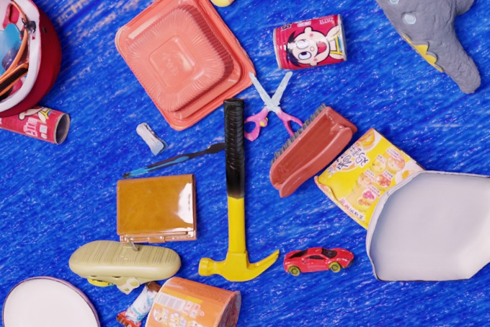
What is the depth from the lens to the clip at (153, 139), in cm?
105.7
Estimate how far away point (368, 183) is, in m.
0.866
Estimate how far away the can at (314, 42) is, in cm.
92.6
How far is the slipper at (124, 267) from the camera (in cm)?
109.6
